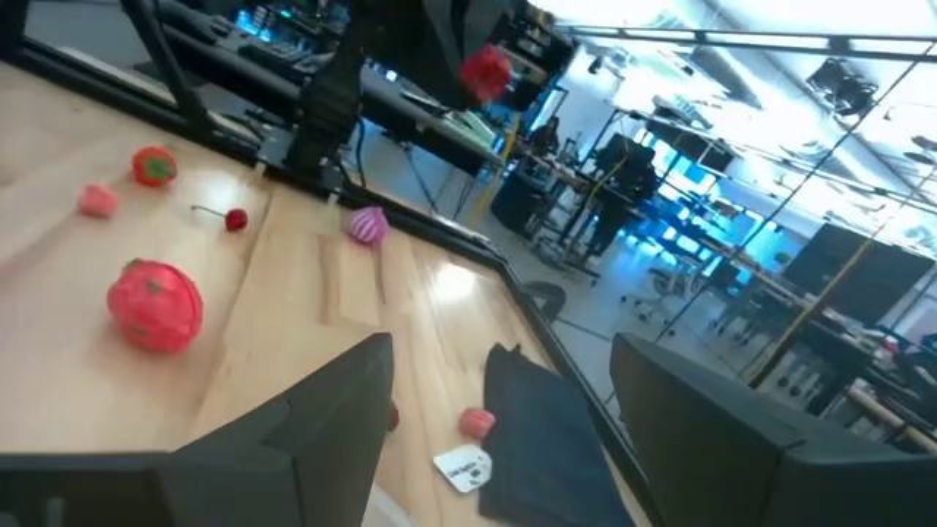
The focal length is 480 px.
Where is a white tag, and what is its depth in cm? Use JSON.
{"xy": [463, 463], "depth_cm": 36.3}
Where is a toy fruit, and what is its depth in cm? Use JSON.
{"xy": [154, 299], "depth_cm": 29.1}
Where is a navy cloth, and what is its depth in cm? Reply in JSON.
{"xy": [551, 489], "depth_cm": 37.2}
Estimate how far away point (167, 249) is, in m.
0.41
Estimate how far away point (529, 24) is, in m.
0.30
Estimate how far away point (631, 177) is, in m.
4.50
